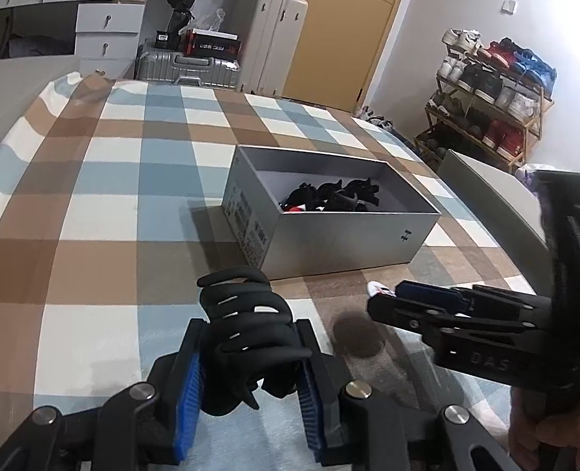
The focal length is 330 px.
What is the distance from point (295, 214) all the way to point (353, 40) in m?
2.464

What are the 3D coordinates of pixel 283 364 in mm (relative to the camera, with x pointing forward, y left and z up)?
(96, 1, -39)

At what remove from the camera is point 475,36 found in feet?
4.400

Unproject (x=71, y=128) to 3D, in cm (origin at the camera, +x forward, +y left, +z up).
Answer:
(33.6, 27.2, 14.0)

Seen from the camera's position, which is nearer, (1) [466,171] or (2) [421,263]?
(2) [421,263]

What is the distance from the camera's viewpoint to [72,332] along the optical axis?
0.518 feet

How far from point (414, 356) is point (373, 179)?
20.3 centimetres

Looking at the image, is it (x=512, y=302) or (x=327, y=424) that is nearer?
(x=327, y=424)

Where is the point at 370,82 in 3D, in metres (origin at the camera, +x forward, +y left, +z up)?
(2.412, -0.673, 1.230)

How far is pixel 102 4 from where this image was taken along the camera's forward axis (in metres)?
1.086

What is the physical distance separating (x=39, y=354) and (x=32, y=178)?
0.196 meters

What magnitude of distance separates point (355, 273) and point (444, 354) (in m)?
0.150

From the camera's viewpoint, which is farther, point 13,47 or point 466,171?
point 13,47

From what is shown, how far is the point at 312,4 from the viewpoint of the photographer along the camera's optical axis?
6.116 feet

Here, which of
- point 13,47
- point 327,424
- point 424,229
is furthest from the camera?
point 13,47

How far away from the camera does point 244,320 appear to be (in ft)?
0.313

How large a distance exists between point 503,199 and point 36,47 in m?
2.127

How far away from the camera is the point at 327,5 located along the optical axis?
1.897 metres

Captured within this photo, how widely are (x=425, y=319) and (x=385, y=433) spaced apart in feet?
0.418

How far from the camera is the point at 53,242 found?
201 millimetres

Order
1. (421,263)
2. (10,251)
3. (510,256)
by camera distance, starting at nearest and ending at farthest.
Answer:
1. (10,251)
2. (421,263)
3. (510,256)

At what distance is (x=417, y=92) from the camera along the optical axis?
2.090 meters

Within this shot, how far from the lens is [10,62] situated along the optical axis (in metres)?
0.386
